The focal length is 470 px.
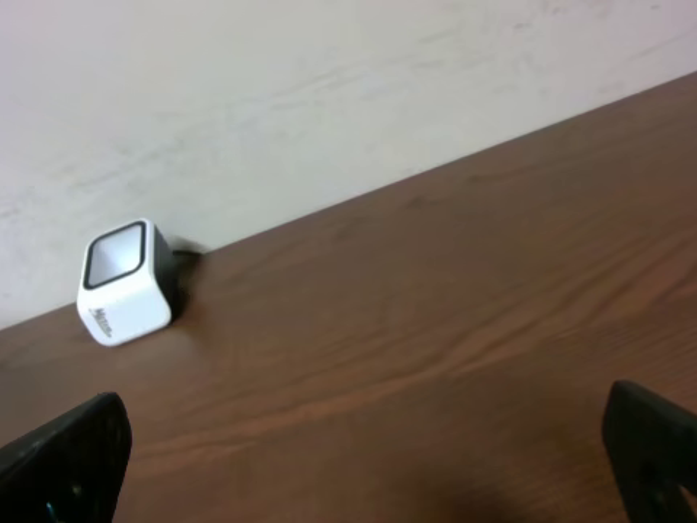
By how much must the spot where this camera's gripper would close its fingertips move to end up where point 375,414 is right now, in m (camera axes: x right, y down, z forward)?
(0.016, 0.065, 0.212)

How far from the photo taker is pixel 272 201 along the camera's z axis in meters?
0.603

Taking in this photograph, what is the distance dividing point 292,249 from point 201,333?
0.144 meters

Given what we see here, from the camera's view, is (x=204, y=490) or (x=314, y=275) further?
(x=314, y=275)

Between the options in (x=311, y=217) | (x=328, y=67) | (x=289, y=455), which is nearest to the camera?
(x=289, y=455)

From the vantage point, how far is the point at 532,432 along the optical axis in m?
0.258

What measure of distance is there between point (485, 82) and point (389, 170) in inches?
6.07

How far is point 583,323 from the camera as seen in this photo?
1.014ft

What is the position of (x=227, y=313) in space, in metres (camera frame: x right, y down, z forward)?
(-0.123, 0.052, 0.481)

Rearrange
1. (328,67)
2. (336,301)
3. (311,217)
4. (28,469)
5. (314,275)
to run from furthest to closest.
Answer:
(311,217)
(328,67)
(314,275)
(336,301)
(28,469)

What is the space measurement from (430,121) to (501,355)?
0.350 m

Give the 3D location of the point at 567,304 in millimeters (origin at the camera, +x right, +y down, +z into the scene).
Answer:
(154, 30, 328)

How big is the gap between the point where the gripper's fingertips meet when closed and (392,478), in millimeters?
193

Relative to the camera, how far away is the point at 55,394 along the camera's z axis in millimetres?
466

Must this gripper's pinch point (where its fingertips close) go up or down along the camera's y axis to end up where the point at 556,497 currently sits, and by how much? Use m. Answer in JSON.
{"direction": "down", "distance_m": 0.080}

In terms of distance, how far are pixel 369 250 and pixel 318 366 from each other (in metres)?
0.157

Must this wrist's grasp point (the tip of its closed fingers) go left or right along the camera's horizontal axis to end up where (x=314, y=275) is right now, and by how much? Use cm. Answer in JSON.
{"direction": "left", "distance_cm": 3.6}

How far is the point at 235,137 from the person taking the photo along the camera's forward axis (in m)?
0.561

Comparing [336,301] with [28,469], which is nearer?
[28,469]

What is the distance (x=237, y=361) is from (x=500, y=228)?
0.265 m

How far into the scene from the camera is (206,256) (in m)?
0.615

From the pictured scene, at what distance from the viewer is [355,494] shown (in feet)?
0.869

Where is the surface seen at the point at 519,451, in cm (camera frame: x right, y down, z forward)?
(9.2, 10.2, 25.2)

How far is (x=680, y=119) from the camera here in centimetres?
48.7

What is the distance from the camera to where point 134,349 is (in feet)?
1.589

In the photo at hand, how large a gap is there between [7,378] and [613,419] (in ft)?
2.039
